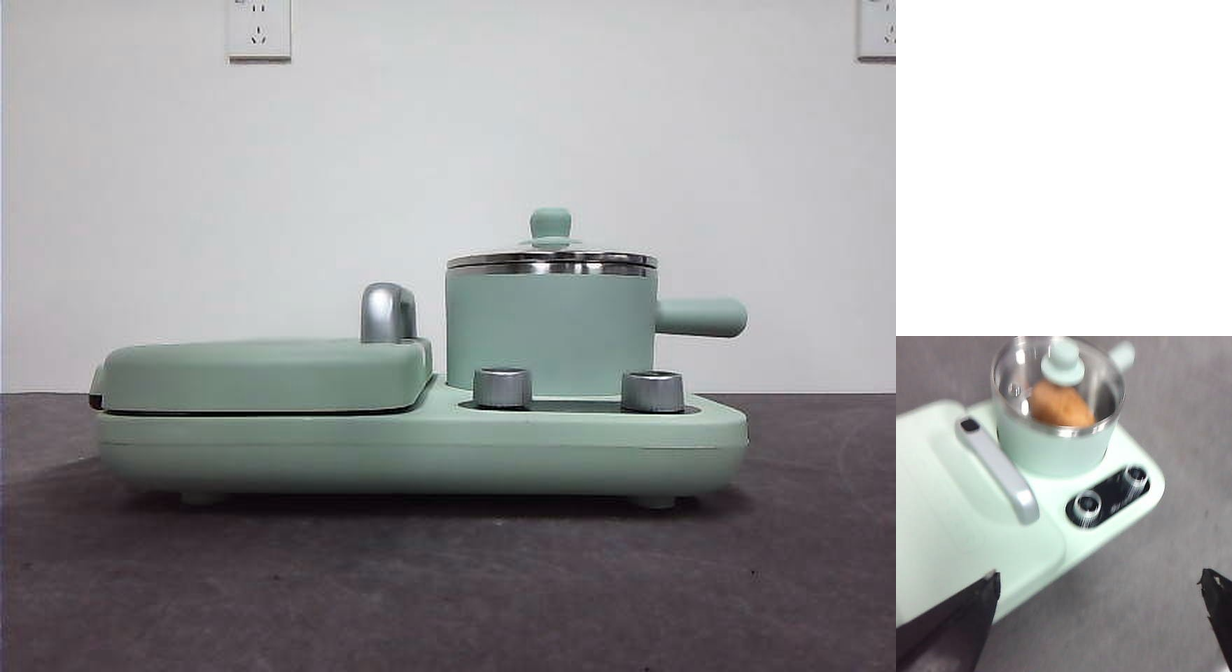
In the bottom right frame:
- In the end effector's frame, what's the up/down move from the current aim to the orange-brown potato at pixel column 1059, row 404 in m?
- Up 0.050 metres.
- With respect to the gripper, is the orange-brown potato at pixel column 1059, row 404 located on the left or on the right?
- Left.
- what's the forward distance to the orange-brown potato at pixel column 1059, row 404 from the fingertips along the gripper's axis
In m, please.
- About 0.284 metres.
